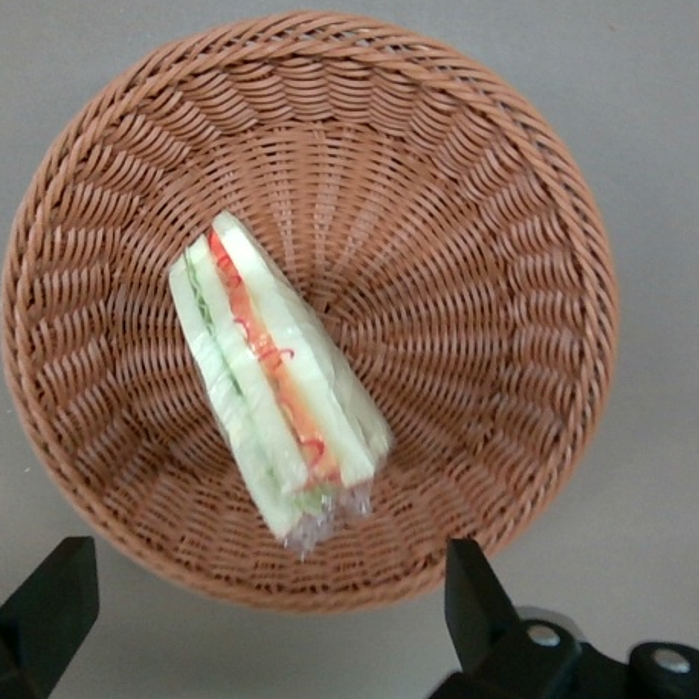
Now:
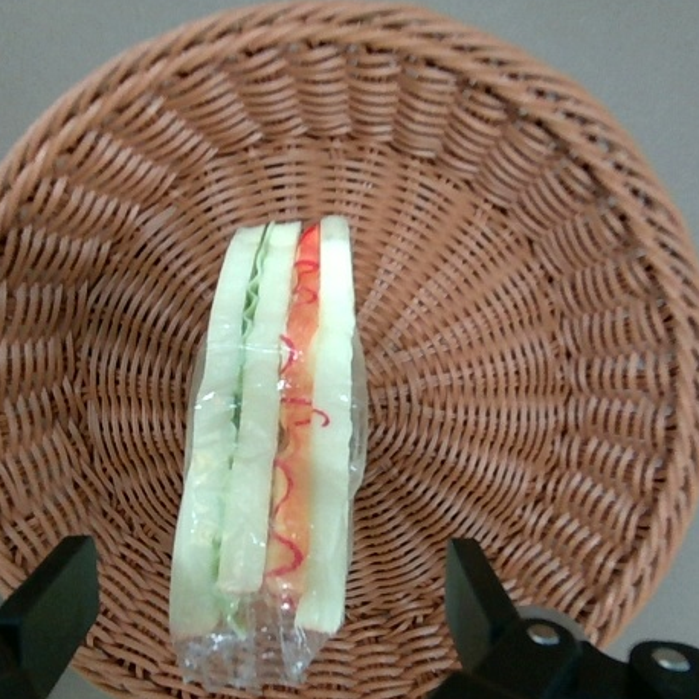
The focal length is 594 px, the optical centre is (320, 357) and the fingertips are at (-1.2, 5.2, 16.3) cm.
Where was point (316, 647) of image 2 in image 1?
[368, 490]
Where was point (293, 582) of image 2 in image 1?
[326, 462]
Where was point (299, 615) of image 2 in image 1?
[343, 479]
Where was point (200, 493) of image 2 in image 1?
[243, 448]
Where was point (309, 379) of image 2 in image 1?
[265, 334]
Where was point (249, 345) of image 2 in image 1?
[219, 340]
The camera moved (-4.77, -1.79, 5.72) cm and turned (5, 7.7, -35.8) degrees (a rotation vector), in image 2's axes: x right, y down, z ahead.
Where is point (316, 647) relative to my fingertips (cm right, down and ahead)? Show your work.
Same point in image 1: (368, 490)
Lens distortion: small
With the camera's turn undone = (368, 490) rotated by (-5, -7.7, 35.8) degrees = (188, 522)
Disparity in x = 188 − 316 = -128 px
Pixels from centre = 188 − 320 = -132 px
Depth = (focal length × move right − pixels from centre × move ahead) / disparity = (594 × (-4.77) − (-132) × 5.72) / (-128) = (-2833.38 − (-755.04)) / (-128) = -2078.34 / (-128) = 16.2 cm
Right of the camera = (x − centre x) × depth / focal length = (316 − 320) × 16.2 / 594 = -0.1 cm
Down from the camera = (y − centre y) × depth / focal length = (647 − 357) × 16.2 / 594 = 7.9 cm
From the fingertips = (right, down, depth) − fingertips = (-0.1, 7.9, 16.2) − (-1.2, 5.2, 16.3) = (1.1, 2.7, -0.1) cm
Would the fingertips close on that exact spot? no
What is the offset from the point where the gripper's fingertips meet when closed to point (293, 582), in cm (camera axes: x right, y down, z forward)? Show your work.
Same point in image 1: (326, 462)
Lens distortion: small
With the camera's turn undone = (326, 462) rotated by (-5, -7.7, 35.8) degrees = (169, 473)
Disparity in x = 169 − 293 = -124 px
Pixels from centre = 169 − 320 = -151 px
Depth = (focal length × move right − pixels from centre × move ahead) / disparity = (594 × (-4.77) − (-151) × 5.72) / (-124) = (-2833.38 − (-863.72)) / (-124) = -1969.66 / (-124) = 15.9 cm
Right of the camera = (x − centre x) × depth / focal length = (293 − 320) × 15.9 / 594 = -0.7 cm
Down from the camera = (y − centre y) × depth / focal length = (582 − 357) × 15.9 / 594 = 6.0 cm
From the fingertips = (right, down, depth) − fingertips = (-0.7, 6.0, 15.9) − (-1.2, 5.2, 16.3) = (0.5, 0.8, -0.4) cm
Would the fingertips close on that exact spot? yes
